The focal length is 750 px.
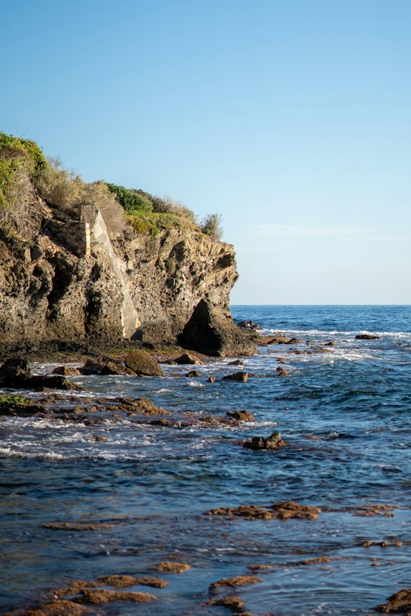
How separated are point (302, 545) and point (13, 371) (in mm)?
14589

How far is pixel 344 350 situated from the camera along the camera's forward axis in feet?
139

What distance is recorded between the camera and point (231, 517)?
984cm

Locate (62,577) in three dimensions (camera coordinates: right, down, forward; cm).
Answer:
(-137, 259, 739)

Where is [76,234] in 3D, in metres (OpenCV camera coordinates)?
(-5.29, -3.02, 31.19)

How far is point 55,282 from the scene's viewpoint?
1180 inches

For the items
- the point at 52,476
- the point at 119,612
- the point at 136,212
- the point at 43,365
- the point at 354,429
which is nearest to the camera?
the point at 119,612

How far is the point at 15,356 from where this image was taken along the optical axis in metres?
27.4

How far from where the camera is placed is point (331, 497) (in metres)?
11.1

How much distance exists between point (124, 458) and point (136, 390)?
991 cm

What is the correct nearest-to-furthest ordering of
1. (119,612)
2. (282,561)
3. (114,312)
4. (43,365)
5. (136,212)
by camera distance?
1. (119,612)
2. (282,561)
3. (43,365)
4. (114,312)
5. (136,212)

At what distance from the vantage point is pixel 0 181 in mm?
28500

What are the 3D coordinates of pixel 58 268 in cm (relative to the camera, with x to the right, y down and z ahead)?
(-572, -154, 2971)

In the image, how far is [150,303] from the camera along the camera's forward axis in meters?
39.0

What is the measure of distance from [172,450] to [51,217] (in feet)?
65.5

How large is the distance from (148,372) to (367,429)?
464 inches

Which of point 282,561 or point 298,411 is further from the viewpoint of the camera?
point 298,411

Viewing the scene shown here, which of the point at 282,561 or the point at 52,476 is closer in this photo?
the point at 282,561

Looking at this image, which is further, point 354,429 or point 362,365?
point 362,365

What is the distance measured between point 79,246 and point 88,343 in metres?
4.10

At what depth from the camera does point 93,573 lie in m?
7.52

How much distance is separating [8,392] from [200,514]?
11.3m

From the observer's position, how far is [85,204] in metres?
32.6
